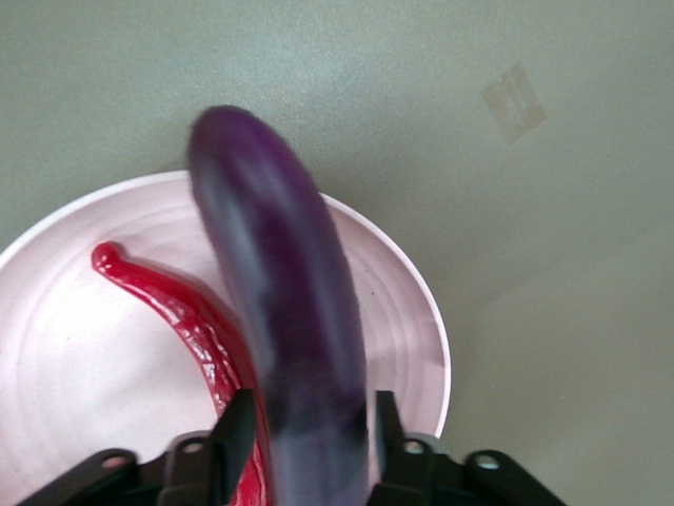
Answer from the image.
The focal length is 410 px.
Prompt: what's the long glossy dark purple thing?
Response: It's an eggplant.

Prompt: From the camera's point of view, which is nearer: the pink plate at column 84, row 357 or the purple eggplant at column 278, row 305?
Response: The closer one is the purple eggplant.

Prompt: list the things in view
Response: An eggplant, a red chili pepper, a pale pink plate, a beige patch on the grey-green surface and black gripper fingers.

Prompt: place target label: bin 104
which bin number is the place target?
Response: The place target is bin 104.

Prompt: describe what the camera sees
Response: A purple eggplant and a red chili pepper are on a pale pink plate on a grey-green surface, with black gripper fingers at the bottom edge.

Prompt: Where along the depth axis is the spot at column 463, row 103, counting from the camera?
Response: Maybe 179 millimeters.

